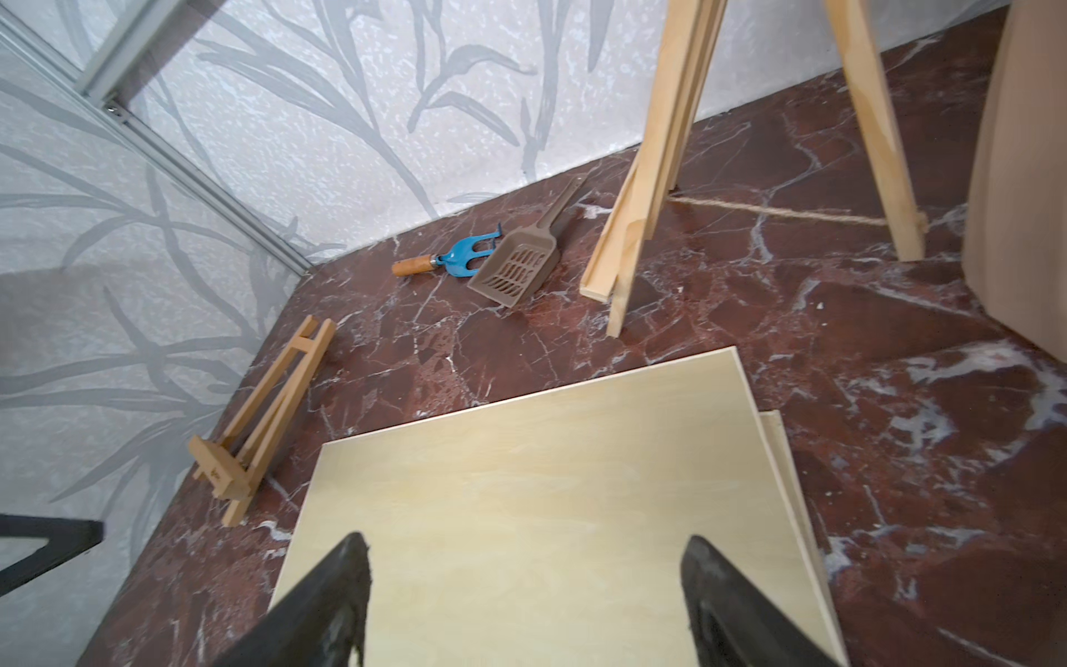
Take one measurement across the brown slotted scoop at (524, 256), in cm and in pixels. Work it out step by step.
True size ≈ 18.8 cm
Edges: (492, 299), (585, 179)
Apparent size = √((585 - 492)² + (299 - 179)²) = 152 px
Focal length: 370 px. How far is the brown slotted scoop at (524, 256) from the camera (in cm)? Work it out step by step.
Depth = focal length × true size / apparent size = 370 × 18.8 / 152 = 45.8 cm
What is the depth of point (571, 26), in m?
0.437
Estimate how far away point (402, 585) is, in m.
0.318
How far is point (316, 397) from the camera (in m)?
0.544
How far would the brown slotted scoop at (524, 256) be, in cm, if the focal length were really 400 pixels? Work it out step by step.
Depth = focal length × true size / apparent size = 400 × 18.8 / 152 = 49.5 cm
